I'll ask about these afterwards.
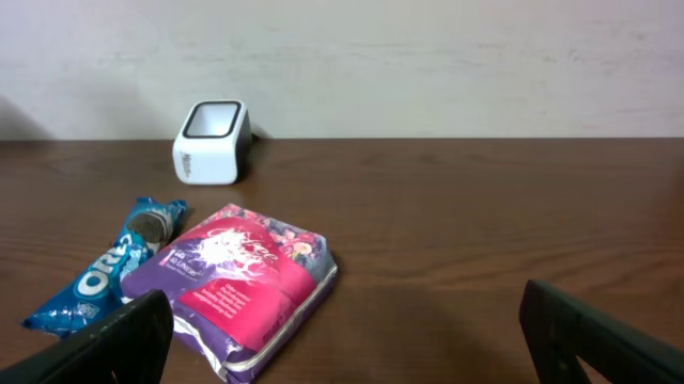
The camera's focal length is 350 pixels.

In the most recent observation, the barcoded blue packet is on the left.
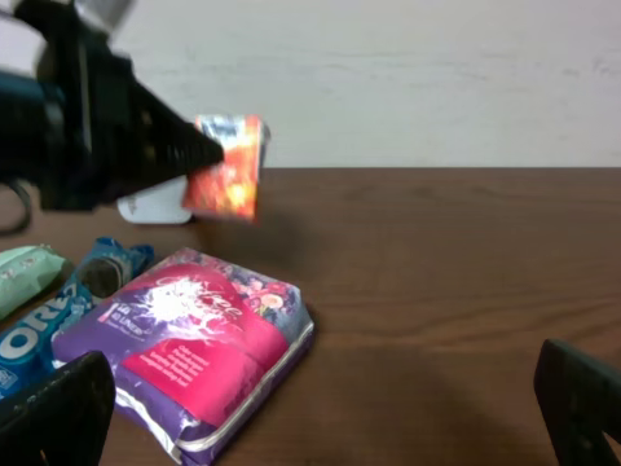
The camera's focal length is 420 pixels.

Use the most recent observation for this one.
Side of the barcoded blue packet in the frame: left.
